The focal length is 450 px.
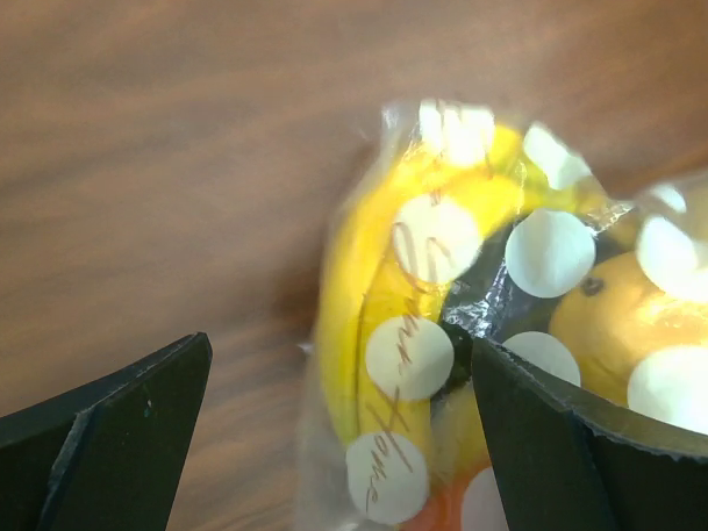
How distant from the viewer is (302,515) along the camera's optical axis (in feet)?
0.759

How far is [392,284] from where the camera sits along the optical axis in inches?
5.90

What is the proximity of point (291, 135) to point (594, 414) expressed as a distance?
0.175 m

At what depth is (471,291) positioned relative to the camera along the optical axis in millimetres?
149

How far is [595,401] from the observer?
0.090 meters

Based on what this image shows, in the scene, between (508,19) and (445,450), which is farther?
(508,19)

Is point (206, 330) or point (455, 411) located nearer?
point (455, 411)

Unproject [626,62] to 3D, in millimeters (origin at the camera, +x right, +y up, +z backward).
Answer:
(135, 101, -221)

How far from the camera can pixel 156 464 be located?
0.110 metres

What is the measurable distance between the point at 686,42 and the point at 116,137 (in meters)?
0.280

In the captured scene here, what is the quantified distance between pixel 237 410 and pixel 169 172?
119 millimetres

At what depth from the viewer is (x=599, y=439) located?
0.070m

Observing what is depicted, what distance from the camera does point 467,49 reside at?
0.216 meters

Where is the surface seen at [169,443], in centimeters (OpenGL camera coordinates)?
(-4.8, -4.6, -11.8)

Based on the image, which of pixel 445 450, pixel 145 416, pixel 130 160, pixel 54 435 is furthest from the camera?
pixel 130 160

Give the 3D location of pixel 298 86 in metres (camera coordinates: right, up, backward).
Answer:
(-0.026, 0.084, -0.213)

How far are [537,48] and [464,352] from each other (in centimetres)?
16.1

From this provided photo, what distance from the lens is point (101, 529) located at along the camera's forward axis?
8.7 cm

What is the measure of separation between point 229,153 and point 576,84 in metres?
0.172

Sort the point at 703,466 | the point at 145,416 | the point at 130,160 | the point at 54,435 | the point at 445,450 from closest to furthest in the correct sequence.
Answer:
the point at 703,466, the point at 54,435, the point at 145,416, the point at 445,450, the point at 130,160

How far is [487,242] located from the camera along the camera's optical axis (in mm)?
151

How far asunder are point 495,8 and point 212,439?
25.2 centimetres

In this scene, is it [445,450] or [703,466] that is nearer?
[703,466]
